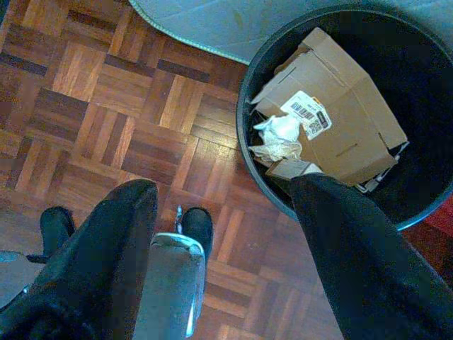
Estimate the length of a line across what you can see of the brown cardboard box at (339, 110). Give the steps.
Physical size ≈ 14.8 cm
Opposite edges: (302, 148), (371, 79)
Size in the image = √((371 − 302)² + (148 − 79)²) = 98 px
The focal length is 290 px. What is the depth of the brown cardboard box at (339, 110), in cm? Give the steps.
Distance from the camera = focal length × physical size ÷ size in the image = 290 × 14.8 ÷ 98 = 43.8 cm
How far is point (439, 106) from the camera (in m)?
0.390
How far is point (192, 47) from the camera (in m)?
0.657
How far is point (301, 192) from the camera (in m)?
0.097
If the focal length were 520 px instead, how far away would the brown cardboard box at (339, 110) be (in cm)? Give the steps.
Distance from the camera = focal length × physical size ÷ size in the image = 520 × 14.8 ÷ 98 = 78.5 cm
